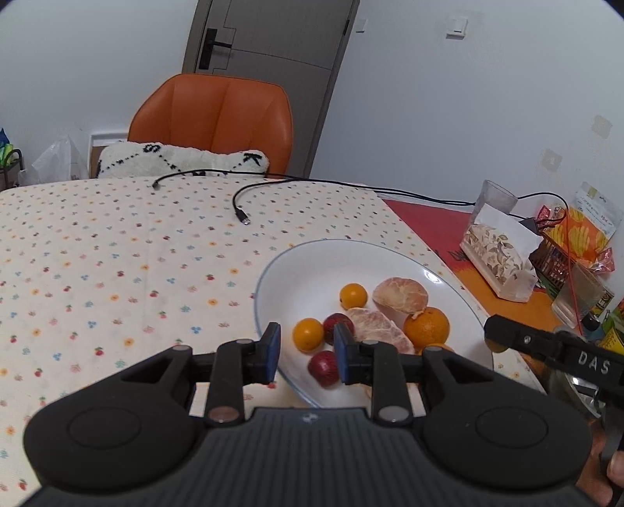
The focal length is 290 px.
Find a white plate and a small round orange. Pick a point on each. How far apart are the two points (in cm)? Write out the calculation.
White plate: pixel (302, 282), depth ≈ 25.1 cm
Small round orange: pixel (354, 296), depth ≈ 24.7 cm
Offset in the image plane ≈ 4.6 cm
Depth offset = 25.1 - 24.7 = 0.4 cm
Total distance = √(offset in the image plane² + depth offset²) = √(4.6² + 0.4²) = 4.6 cm
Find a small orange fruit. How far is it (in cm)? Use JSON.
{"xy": [429, 328], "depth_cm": 21.4}
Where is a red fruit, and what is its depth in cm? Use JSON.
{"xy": [321, 367], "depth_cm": 18.0}
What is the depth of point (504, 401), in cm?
5.5
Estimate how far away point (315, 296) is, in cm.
25.5
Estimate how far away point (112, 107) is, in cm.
110.8
